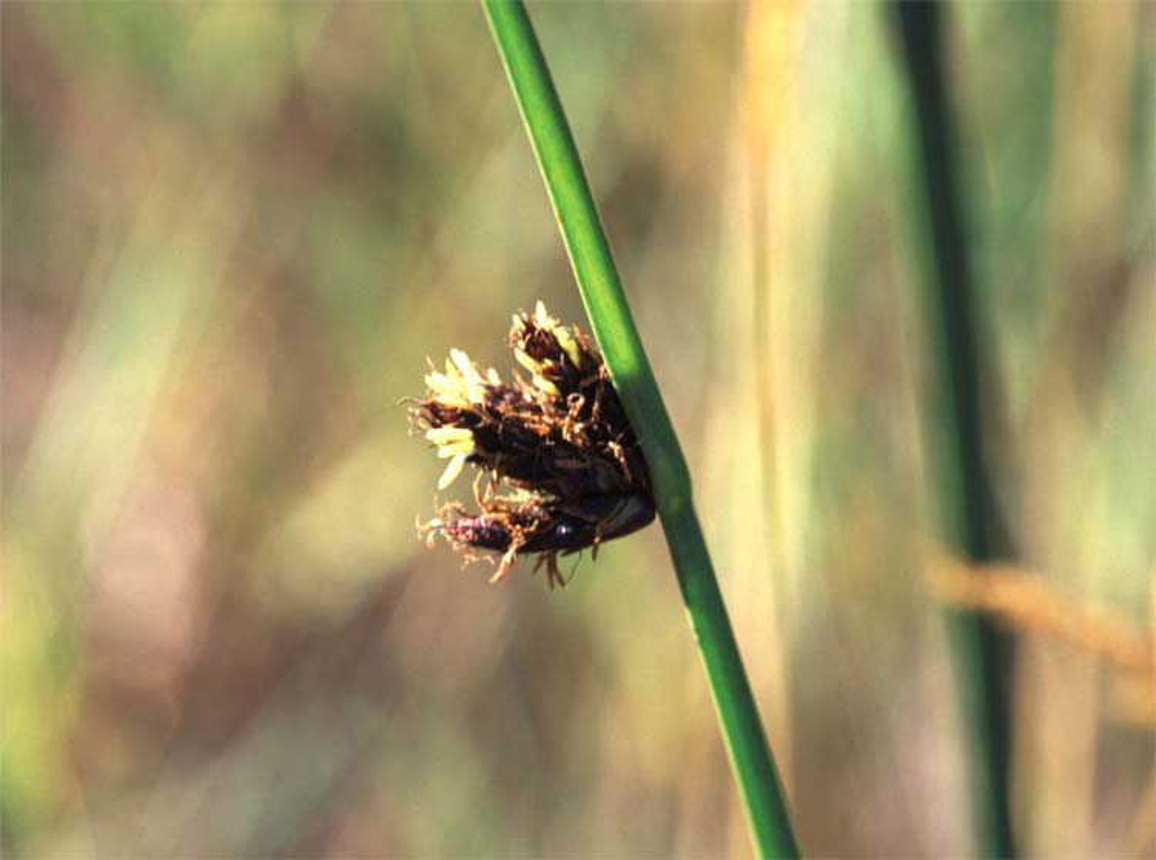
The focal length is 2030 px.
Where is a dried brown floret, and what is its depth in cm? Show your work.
Pixel: (537, 450)
Endpoints: (515, 315), (561, 583)
Size in the image = sqrt((561 - 515)^2 + (583 - 315)^2) = 272 px
Physical size ≈ 1.4 cm
Distance from the camera = focal length * physical size / size in the image = 2030 * 1.4 / 272 = 10.4 cm
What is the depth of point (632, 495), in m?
0.10
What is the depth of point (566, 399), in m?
0.10
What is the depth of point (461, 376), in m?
0.11
